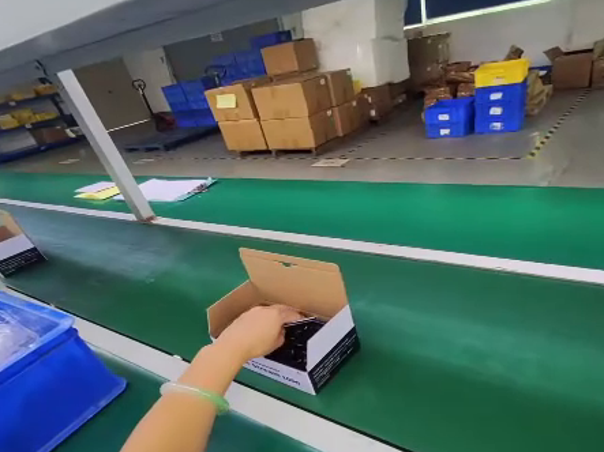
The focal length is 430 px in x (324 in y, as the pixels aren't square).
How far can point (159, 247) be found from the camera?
1.044 meters

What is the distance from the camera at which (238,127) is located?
3.909 m

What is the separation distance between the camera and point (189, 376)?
423 mm

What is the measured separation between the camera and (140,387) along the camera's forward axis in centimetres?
57.2

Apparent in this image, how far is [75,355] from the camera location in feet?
1.642

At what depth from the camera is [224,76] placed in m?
5.206

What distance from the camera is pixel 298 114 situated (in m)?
3.721

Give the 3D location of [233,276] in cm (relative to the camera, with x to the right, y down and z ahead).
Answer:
(-13.9, 13.3, 84.7)

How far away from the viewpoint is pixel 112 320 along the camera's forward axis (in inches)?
29.87

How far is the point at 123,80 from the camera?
784.5 centimetres
